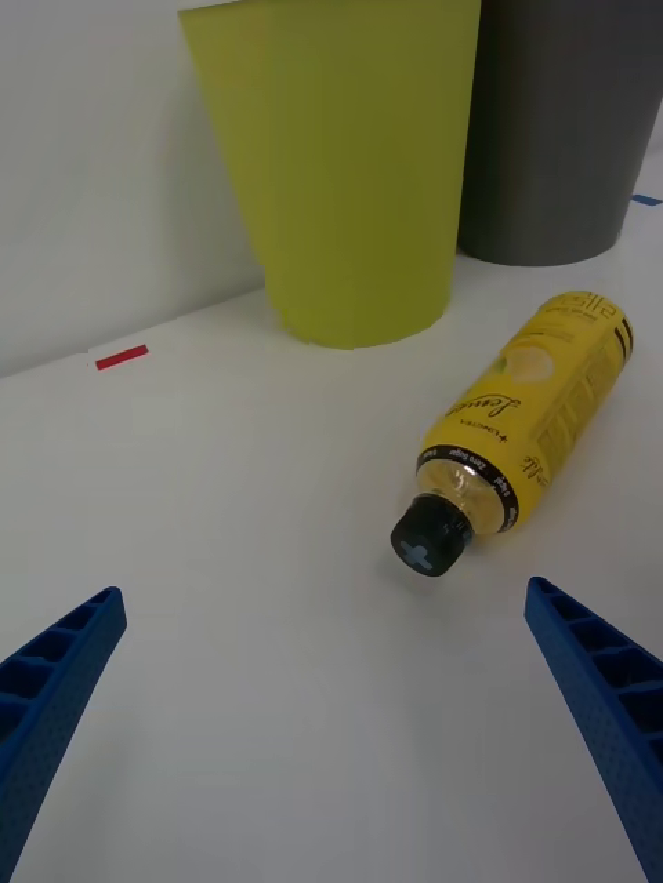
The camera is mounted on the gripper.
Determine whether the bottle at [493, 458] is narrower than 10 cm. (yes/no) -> yes
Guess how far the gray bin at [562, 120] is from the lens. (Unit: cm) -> 41.3
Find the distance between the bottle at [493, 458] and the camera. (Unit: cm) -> 24.2
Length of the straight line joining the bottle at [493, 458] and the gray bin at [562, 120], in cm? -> 32.5
